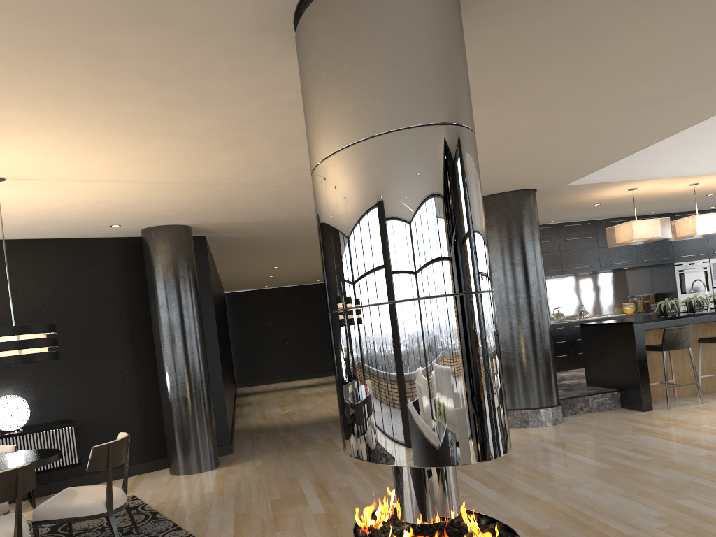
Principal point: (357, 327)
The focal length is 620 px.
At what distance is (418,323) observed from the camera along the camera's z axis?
2.16 m

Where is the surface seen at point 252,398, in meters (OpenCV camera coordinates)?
(-2.43, 1.63, 14.26)

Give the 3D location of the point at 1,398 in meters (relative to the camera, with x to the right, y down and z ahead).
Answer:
(-3.46, 0.68, 5.98)

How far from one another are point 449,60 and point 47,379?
19.5 feet

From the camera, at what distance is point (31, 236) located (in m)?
6.50

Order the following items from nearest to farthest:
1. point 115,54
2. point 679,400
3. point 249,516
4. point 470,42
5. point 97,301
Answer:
point 115,54, point 470,42, point 249,516, point 97,301, point 679,400

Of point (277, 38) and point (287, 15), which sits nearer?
point (287, 15)

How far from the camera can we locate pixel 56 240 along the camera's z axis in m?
6.74

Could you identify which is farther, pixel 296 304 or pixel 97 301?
pixel 296 304

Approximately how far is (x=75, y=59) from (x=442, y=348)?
2090mm

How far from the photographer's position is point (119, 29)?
253cm

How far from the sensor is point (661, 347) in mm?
7360

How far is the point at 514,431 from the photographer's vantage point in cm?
705

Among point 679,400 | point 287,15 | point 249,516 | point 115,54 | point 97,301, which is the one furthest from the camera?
point 679,400

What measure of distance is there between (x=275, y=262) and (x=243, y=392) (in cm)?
554

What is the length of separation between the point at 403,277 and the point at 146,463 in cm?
583

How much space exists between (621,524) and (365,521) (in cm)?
198

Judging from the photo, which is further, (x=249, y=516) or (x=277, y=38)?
(x=249, y=516)

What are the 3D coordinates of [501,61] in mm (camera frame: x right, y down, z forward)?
(774, -1432, 3326)

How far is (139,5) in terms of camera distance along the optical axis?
2.37 meters

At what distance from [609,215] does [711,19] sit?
7.55 meters

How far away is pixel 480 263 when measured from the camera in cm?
220

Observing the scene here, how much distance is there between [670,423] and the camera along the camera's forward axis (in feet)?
21.3
